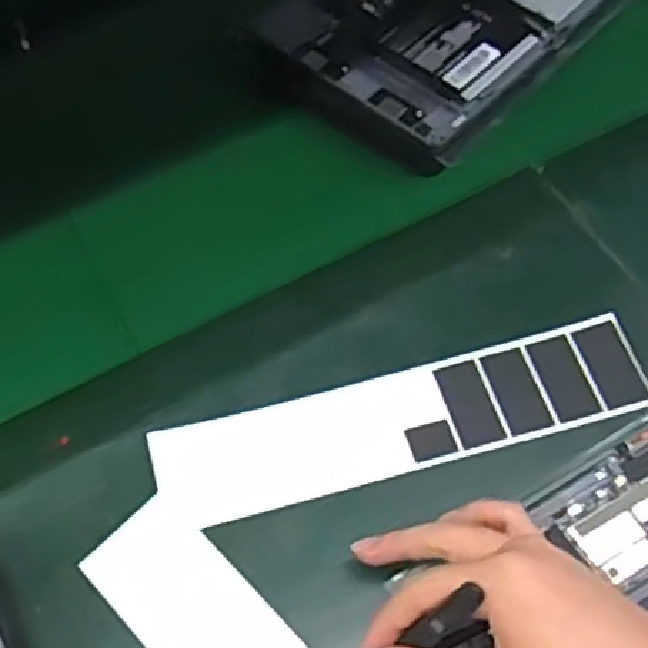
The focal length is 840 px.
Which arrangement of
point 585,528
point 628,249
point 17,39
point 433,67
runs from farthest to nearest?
point 17,39 → point 433,67 → point 628,249 → point 585,528

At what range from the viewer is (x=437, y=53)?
0.572m

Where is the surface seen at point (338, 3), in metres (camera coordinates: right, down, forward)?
(0.010, -0.223, 0.598)

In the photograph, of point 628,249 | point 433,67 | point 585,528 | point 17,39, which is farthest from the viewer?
point 17,39

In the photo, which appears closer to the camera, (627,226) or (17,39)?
(627,226)

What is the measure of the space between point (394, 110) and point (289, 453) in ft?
0.780

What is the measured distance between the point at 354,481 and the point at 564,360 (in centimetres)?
13.7

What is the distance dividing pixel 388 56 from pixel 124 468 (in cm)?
32.6

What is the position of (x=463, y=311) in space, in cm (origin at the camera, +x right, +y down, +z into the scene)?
(7.9, -0.6, 48.5)

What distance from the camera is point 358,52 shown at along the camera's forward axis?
0.575m

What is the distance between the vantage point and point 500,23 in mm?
585

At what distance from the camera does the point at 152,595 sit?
0.412m

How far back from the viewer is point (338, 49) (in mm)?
577

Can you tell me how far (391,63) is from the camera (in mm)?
570

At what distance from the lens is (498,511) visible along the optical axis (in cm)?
38.7

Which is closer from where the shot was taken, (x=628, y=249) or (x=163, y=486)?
(x=163, y=486)

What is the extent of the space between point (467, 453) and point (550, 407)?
0.174 ft

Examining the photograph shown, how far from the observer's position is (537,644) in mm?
310

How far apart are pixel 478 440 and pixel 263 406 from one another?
0.118 m

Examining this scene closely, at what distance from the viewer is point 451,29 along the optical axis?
585 mm

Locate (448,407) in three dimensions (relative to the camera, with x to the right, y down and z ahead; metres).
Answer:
(0.068, 0.046, 0.463)

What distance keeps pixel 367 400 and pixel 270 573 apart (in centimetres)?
10.9

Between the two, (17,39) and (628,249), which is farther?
(17,39)
